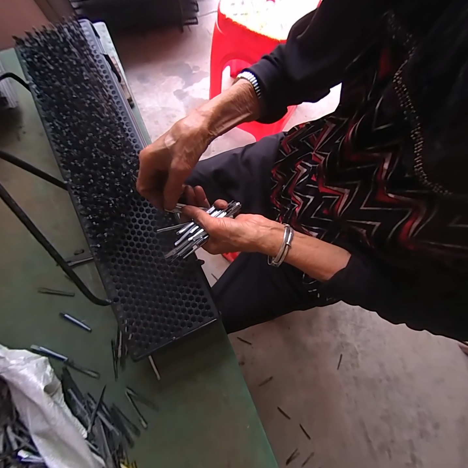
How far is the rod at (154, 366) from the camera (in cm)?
37.0
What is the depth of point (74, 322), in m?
0.380
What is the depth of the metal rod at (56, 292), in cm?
38.8
